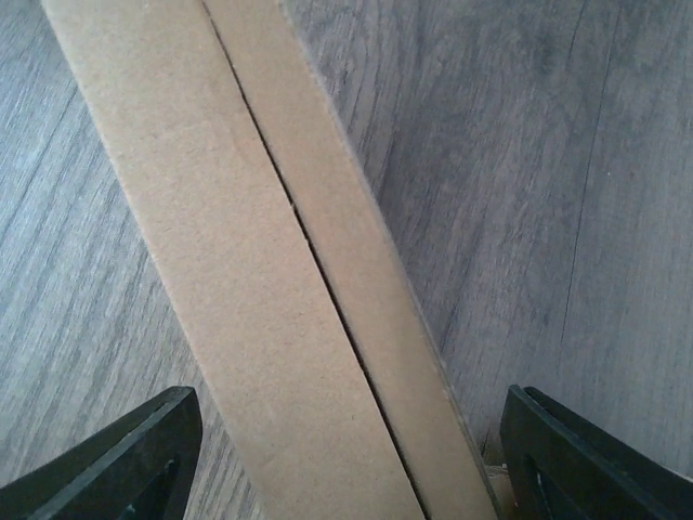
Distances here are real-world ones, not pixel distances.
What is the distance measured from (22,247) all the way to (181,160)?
0.513 ft

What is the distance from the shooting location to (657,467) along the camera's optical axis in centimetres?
6.0

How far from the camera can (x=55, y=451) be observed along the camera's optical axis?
0.609ft

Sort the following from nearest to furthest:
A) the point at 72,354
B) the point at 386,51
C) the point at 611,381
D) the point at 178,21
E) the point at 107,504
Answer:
the point at 107,504 → the point at 178,21 → the point at 72,354 → the point at 386,51 → the point at 611,381

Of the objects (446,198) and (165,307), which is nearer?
(165,307)

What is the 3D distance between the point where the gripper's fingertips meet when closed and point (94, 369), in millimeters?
153

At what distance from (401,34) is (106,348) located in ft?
0.78

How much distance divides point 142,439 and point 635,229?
32.2cm

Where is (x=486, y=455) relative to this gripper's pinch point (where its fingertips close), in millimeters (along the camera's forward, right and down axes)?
(145, 80, 78)

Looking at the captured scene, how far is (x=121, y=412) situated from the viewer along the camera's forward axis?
0.19 metres

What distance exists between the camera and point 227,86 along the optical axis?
8.7 cm

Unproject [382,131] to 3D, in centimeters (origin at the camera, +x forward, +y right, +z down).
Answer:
(24.3, 2.2, -7.4)

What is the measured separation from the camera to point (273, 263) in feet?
0.28

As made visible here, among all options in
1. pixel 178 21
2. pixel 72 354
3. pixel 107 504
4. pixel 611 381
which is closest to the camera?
pixel 107 504

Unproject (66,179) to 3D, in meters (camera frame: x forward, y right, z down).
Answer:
(0.197, -0.131, -0.038)

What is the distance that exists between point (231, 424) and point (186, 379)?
13.4 cm

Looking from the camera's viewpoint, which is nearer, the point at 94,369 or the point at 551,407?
the point at 551,407

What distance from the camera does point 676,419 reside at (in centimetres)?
28.0

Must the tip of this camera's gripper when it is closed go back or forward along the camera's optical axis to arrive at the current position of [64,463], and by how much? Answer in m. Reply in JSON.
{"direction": "back", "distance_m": 0.034}

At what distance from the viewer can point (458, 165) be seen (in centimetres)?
25.5

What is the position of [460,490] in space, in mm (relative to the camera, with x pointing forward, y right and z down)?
(82, 23, 45)

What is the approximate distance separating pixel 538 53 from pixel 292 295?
28.0 centimetres

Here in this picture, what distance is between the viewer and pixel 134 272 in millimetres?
201

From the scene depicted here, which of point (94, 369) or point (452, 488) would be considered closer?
point (452, 488)

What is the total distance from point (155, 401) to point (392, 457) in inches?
1.92

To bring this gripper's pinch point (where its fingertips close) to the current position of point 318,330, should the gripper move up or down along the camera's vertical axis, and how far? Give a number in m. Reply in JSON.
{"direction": "up", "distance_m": 0.020}

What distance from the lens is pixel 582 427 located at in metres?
0.07
